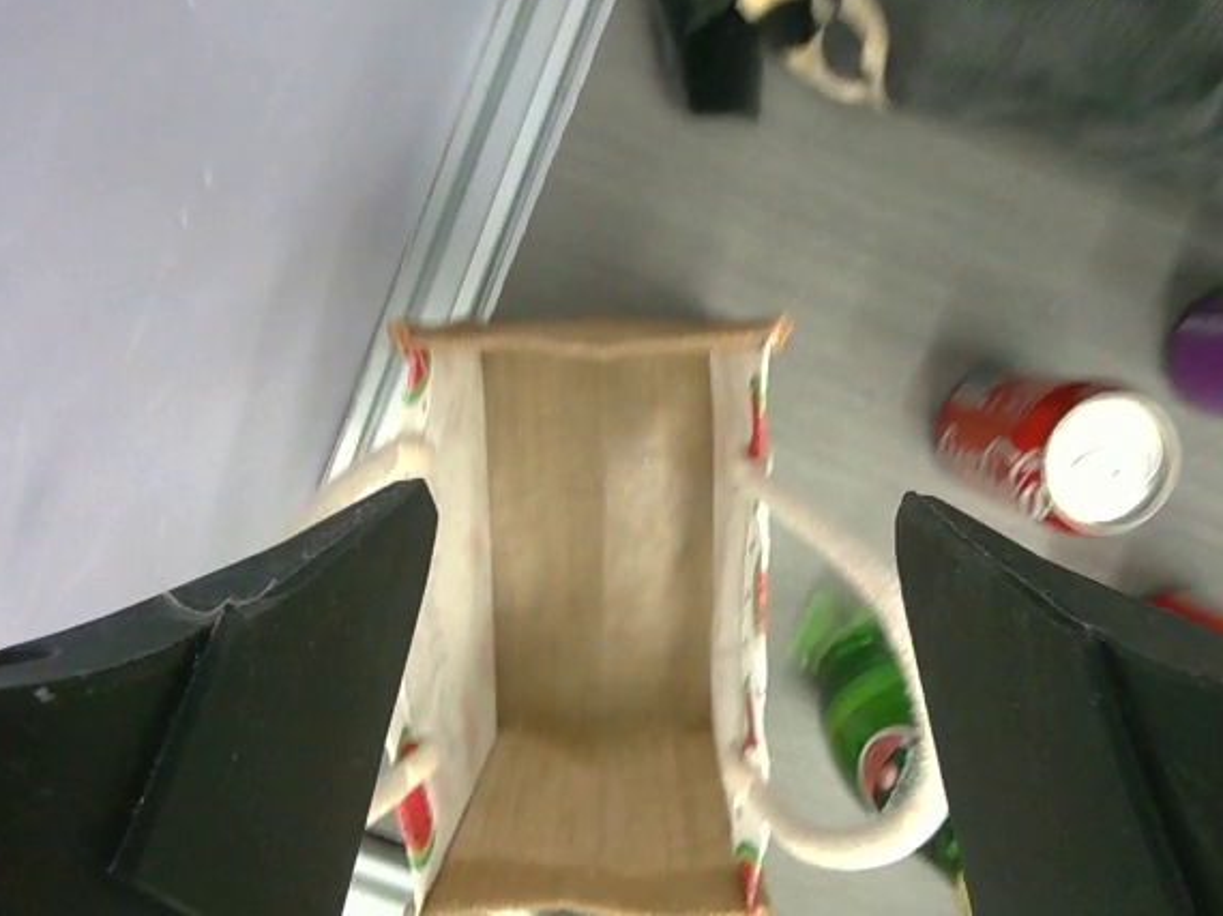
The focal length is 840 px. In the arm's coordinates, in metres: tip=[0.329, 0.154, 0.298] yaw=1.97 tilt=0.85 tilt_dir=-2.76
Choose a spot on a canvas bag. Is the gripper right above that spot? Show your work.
Canvas bag: pixel (578, 743)
Spot straight below the gripper: (655, 418)
Error right in the picture ≈ -0.038 m
Error up in the picture ≈ -0.164 m
Picture right, in the arm's axes = (cos(yaw), sin(yaw)) = (cos(1.97), sin(1.97)) = (-0.389, 0.921)
Picture up, in the arm's axes = (-sin(yaw), cos(yaw)) = (-0.921, -0.389)
Move = error right * picture right + error up * picture up = -0.038 * (-0.389, 0.921) + (-0.164) * (-0.921, -0.389) = (0.166, 0.029) m
New position = tip + move = (0.329, 0.154) + (0.166, 0.029) = (0.495, 0.183) m
Length of the move = sqrt(0.166^2 + 0.029^2) = 0.169 m
Lined up (within 0.02 m)? 0.169 >= 0.02, so no
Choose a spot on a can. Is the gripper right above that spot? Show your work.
Can: pixel (1078, 453)
Spot straight below the gripper: (655, 418)
Error right in the picture ≈ 0.164 m
Error up in the picture ≈ -0.006 m
Picture right, in the arm's axes = (cos(yaw), sin(yaw)) = (cos(1.97), sin(1.97)) = (-0.389, 0.921)
Picture up, in the arm's axes = (-sin(yaw), cos(yaw)) = (-0.921, -0.389)
Move = error right * picture right + error up * picture up = 0.164 * (-0.389, 0.921) + (-0.006) * (-0.921, -0.389) = (-0.058, 0.153) m
New position = tip + move = (0.329, 0.154) + (-0.058, 0.153) = (0.271, 0.307) m
Length of the move = sqrt((-0.058)^2 + 0.153^2) = 0.164 m
Lined up (within 0.02 m)? 0.164 >= 0.02, so no
